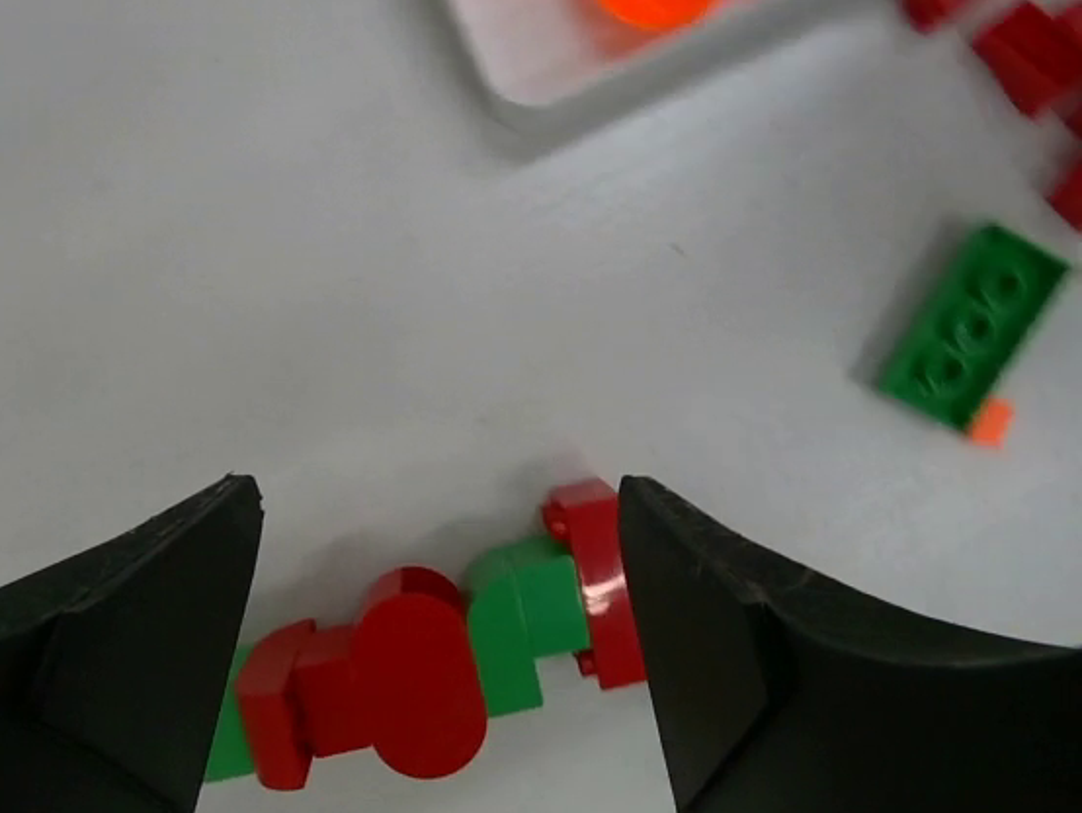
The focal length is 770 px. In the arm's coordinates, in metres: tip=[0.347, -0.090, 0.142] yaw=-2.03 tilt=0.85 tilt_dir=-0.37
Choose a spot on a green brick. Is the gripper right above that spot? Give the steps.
Green brick: at (961, 341)
Where the gripper would land: (484, 438)
Offset right in the image: about 0.158 m
Offset up in the image: about 0.033 m
Image right, in the arm's axes = (cos(yaw), sin(yaw)) = (cos(-2.03), sin(-2.03)) = (-0.443, -0.896)
Image up, in the arm's axes = (-sin(yaw), cos(yaw)) = (0.896, -0.443)
Move = offset right * image right + offset up * image up = 0.158 * (-0.443, -0.896) + 0.033 * (0.896, -0.443) = (-0.040, -0.156) m
New position = tip + move = (0.347, -0.090) + (-0.040, -0.156) = (0.307, -0.246) m
Length of the move = sqrt((-0.040)^2 + (-0.156)^2) = 0.161 m
Lined up (within 0.02 m)? 0.161 >= 0.02, so no
